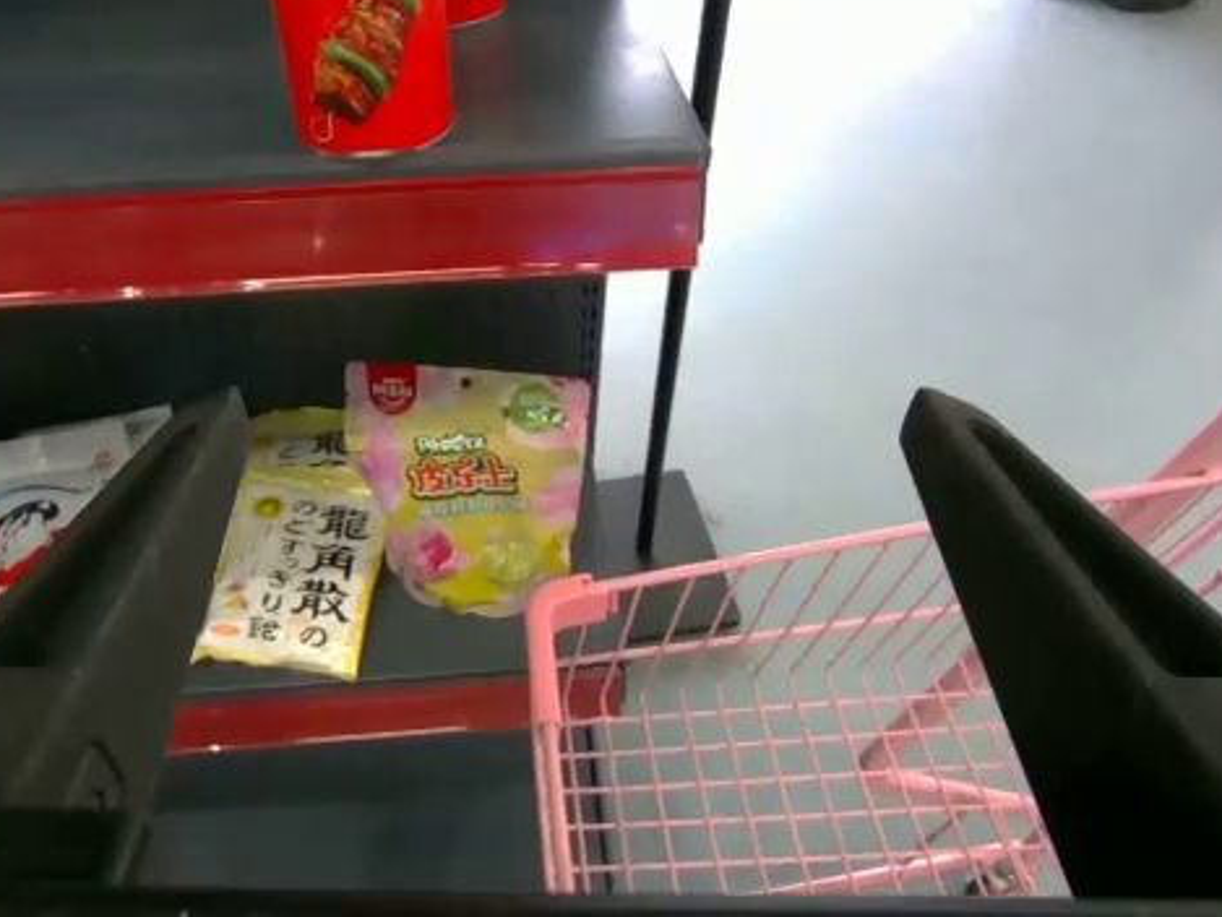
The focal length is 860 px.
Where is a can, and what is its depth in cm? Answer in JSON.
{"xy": [360, 27], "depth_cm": 30.7}
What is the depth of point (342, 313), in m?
0.771
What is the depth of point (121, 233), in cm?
34.3
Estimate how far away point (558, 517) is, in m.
0.625
